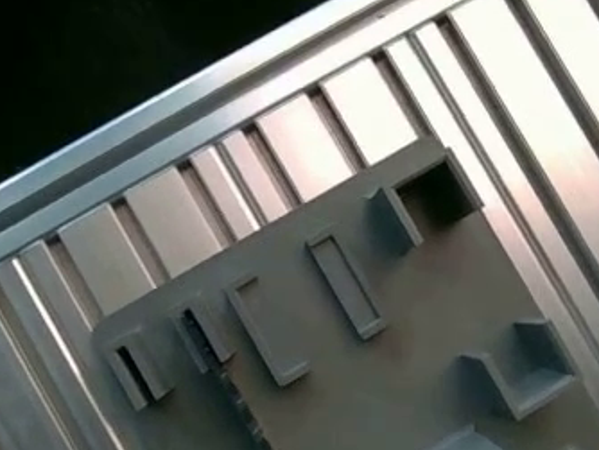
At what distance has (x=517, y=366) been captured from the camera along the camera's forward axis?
0.363 meters

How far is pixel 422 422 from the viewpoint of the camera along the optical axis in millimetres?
359

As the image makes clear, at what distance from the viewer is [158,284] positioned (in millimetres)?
371

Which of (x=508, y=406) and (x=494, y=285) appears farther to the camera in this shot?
(x=494, y=285)

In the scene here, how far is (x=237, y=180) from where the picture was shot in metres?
0.378

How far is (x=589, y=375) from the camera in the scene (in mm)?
371

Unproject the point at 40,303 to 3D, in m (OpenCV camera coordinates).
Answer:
(-0.136, 0.041, 0.369)

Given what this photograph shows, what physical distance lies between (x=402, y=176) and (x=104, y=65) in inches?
38.02

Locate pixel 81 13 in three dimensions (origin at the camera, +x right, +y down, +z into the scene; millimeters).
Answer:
(-364, -352, 1206)

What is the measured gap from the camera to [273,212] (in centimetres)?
37.5

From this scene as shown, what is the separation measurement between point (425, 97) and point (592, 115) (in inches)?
3.55

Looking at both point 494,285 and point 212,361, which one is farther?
point 494,285

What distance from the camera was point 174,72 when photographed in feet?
3.917

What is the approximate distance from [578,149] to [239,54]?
18.8cm

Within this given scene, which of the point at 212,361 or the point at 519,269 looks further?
the point at 519,269

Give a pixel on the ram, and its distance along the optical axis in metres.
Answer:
(248, 411), 0.351 metres

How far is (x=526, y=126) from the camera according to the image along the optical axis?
38.4 centimetres

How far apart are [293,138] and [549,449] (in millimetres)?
209
